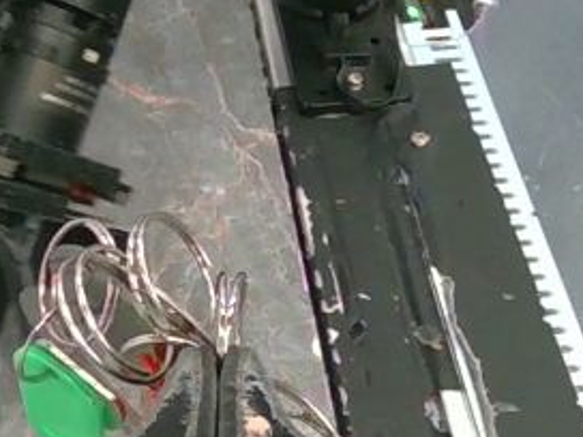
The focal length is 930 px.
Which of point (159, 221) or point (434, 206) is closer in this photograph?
point (159, 221)

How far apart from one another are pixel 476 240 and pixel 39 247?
0.238 metres

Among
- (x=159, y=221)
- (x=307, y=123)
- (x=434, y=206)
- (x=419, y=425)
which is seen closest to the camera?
(x=419, y=425)

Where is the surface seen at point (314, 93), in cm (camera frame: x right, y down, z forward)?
(1.2, -7.4, 55.4)

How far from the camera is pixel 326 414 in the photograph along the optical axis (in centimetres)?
43.7

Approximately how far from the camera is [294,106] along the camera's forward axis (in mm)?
557

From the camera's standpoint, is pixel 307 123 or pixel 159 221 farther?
pixel 307 123

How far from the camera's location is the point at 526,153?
1.787 feet

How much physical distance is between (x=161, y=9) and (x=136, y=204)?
6.33 inches

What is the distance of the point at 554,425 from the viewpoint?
1.440ft

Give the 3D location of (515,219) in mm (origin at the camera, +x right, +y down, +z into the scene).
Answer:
(121, 1, 515)

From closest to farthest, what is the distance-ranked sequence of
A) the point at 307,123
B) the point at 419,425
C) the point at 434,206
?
1. the point at 419,425
2. the point at 434,206
3. the point at 307,123

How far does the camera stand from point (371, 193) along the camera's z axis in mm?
520

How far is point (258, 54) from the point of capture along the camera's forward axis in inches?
22.93

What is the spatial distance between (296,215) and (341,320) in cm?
7.3

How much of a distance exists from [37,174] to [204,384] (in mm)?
245

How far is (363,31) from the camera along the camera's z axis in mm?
578

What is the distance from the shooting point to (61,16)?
0.357 m

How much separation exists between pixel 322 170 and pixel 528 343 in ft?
0.487

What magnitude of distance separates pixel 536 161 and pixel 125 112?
240 mm

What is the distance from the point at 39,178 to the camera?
14.09 inches

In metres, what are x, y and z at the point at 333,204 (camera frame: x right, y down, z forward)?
(0.022, -0.007, 0.513)
